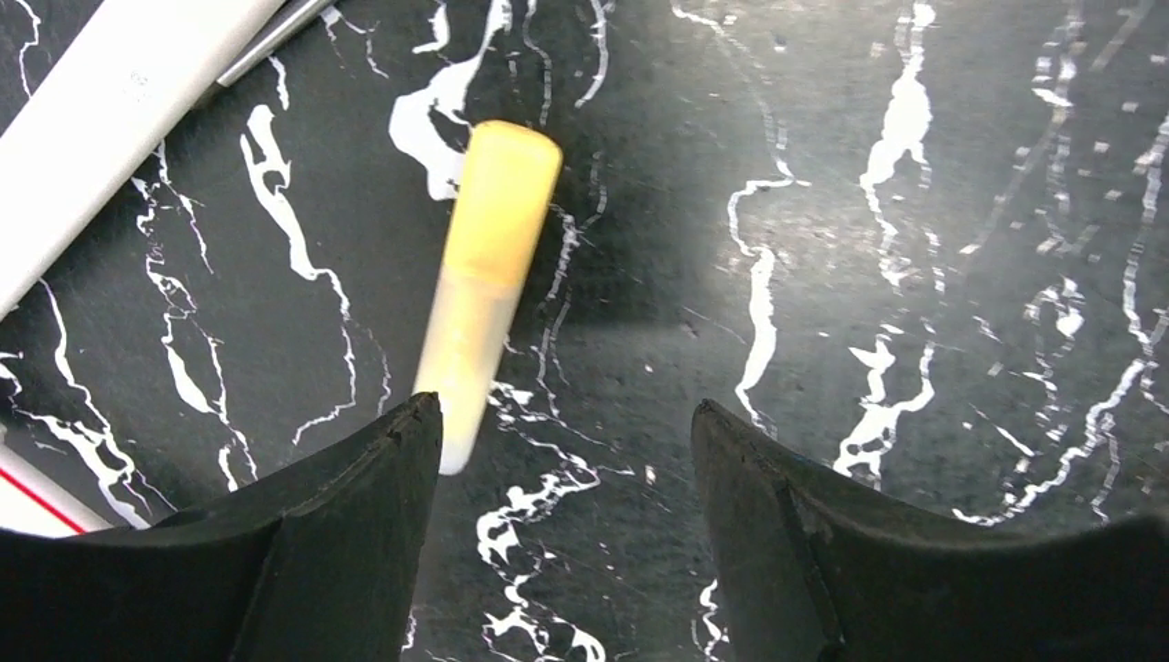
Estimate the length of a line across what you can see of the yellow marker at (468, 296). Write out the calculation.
True size ~ 2.3 cm
Opposite edges: (437, 288), (515, 309)
Size in the image = sqrt((515 - 437)**2 + (309 - 288)**2) = 81 px
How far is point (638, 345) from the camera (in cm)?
19.3
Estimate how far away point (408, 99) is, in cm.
16.4
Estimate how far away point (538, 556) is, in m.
0.239
